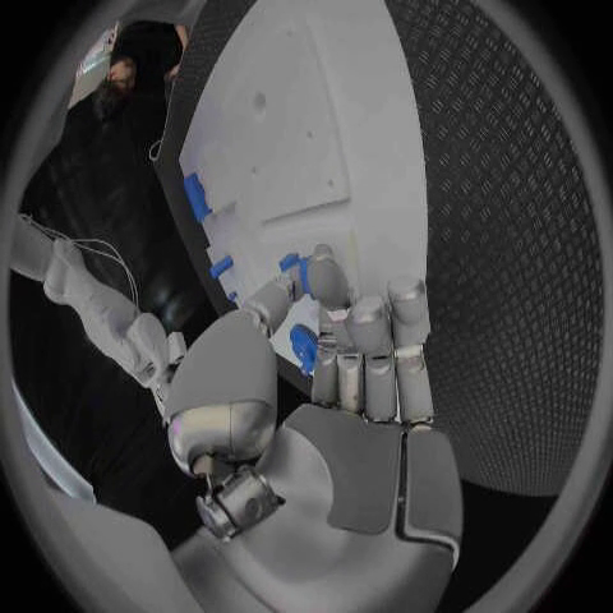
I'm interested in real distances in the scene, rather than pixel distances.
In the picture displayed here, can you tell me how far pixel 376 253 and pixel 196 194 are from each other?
0.260m

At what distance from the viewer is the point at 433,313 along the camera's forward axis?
0.115 meters

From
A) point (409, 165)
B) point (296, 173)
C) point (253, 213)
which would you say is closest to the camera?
point (409, 165)

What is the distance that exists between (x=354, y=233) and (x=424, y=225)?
5.0cm

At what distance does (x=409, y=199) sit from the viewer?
0.089 metres

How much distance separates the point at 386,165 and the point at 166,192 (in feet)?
2.242

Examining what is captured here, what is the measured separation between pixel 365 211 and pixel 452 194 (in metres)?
0.059

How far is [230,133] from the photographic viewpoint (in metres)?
0.133

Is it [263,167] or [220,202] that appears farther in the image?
[220,202]

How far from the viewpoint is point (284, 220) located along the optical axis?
161mm

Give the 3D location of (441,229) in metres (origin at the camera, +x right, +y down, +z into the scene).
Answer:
(0.083, -0.039, 0.086)

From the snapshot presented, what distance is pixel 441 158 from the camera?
0.067 m

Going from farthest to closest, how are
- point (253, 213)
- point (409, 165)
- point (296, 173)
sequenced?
point (253, 213) → point (296, 173) → point (409, 165)

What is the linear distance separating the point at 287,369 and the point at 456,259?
37.9 cm

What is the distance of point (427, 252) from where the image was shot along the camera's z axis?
99 millimetres

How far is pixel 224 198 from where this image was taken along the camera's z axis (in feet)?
0.616

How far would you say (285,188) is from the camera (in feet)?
0.428

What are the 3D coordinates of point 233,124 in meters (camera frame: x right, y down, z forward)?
(-0.077, -0.146, 0.125)

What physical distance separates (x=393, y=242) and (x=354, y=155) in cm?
5.5

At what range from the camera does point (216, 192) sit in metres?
0.190

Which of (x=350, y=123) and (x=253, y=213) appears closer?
(x=350, y=123)

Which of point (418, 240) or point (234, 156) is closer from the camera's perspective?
point (418, 240)

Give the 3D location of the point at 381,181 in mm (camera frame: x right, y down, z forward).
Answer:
(46, -64, 94)
